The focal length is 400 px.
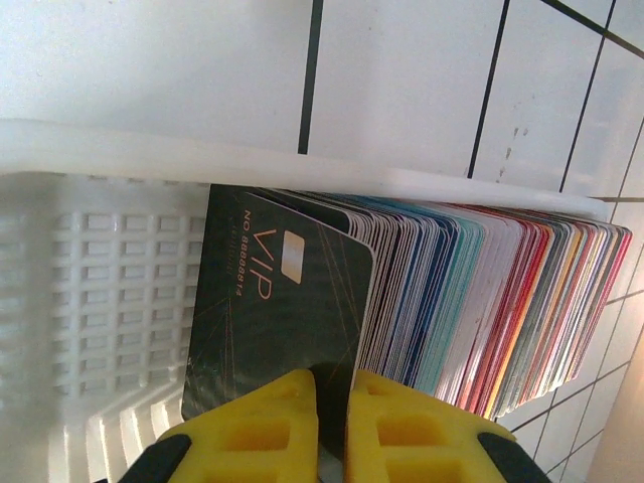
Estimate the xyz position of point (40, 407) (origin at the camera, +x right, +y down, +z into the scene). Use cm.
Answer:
(-8.3, 4.8, 11.6)

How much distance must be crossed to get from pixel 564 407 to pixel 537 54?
34.6cm

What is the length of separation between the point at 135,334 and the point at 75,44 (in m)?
0.08

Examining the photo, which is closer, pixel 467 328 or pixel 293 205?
pixel 293 205

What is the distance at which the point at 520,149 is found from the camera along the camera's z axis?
0.713 ft

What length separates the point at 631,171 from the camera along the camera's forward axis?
314 millimetres

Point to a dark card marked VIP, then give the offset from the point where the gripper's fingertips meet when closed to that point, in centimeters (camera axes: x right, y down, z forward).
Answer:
(273, 302), offset (-1.4, -2.0, 0.5)

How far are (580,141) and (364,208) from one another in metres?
0.22

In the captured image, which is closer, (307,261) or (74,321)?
(307,261)

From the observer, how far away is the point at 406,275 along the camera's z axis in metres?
0.10

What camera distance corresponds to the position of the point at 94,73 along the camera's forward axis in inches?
3.93

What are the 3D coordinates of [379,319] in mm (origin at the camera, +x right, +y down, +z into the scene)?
(15, 18, 100)

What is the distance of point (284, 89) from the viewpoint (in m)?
0.13

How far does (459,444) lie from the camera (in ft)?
0.20

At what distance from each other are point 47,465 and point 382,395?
0.374 ft

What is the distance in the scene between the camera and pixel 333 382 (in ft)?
0.27

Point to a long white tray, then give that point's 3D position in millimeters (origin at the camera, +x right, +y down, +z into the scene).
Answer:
(101, 282), at (-64, 11, 115)

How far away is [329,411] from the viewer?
8.5 centimetres

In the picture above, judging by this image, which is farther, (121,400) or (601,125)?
(601,125)
